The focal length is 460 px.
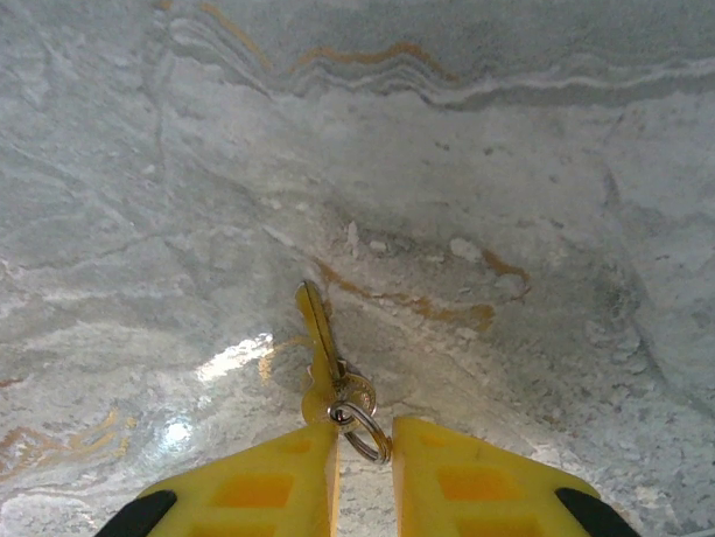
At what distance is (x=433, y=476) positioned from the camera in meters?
0.07

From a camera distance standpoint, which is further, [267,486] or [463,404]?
[463,404]

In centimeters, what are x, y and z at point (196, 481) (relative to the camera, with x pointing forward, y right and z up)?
(6.8, -2.4, -3.2)

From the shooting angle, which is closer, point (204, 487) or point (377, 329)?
point (204, 487)

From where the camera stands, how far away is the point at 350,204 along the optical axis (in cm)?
8.2

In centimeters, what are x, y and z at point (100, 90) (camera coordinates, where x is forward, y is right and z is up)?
(7.8, -4.4, 3.0)

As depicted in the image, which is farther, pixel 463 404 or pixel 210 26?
pixel 463 404

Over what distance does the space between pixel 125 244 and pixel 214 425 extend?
1.76 inches

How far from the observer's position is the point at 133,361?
98mm

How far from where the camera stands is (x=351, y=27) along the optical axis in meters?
0.07

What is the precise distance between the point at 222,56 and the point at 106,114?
24 millimetres

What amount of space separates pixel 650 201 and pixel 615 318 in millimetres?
23

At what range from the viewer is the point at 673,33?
0.222ft

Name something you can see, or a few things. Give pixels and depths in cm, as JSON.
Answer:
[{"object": "key", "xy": [317, 340], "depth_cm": 9.3}]

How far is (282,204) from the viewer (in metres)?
0.08

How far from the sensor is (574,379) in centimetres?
9.2

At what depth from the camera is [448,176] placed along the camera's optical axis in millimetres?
79
